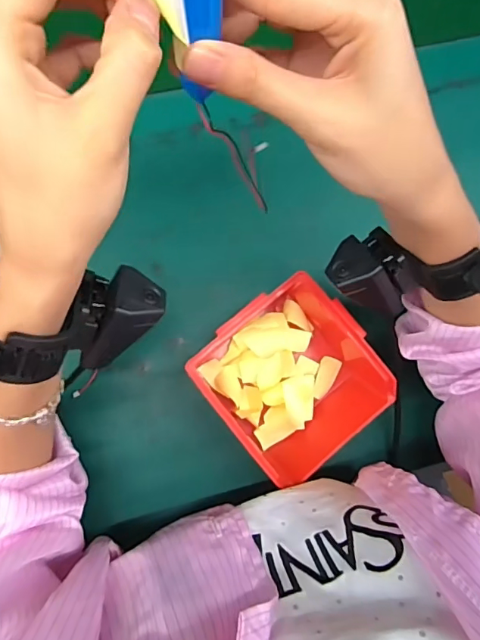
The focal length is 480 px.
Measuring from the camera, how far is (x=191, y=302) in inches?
17.29

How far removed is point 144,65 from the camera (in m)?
0.17

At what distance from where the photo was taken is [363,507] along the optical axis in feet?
1.01

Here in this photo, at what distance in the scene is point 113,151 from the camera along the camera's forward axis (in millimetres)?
178

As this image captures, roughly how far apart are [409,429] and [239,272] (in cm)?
21.9

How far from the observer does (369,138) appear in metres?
0.20

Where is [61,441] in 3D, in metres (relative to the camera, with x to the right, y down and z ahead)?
(-0.133, 0.091, 0.357)

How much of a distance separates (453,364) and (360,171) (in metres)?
0.20

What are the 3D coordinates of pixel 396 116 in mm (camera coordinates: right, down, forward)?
(63, -82, 193)

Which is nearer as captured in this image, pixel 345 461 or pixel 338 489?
pixel 338 489

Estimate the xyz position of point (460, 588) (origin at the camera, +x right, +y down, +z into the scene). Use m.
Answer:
(0.100, 0.121, 0.216)

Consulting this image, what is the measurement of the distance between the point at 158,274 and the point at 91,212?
0.24 m

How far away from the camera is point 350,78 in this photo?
0.20 metres

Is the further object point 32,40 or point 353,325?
point 353,325

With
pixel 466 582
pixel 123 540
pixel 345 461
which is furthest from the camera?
pixel 345 461

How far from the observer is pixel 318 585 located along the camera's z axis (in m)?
0.27

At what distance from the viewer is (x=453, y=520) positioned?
25.3cm

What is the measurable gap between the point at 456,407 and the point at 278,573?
0.18 meters

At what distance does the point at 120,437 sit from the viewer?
1.335 feet

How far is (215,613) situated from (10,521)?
0.14 meters

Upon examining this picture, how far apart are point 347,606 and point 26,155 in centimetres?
26.1

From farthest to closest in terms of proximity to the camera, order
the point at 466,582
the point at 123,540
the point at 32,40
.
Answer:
the point at 123,540
the point at 466,582
the point at 32,40

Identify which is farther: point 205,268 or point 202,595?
point 205,268
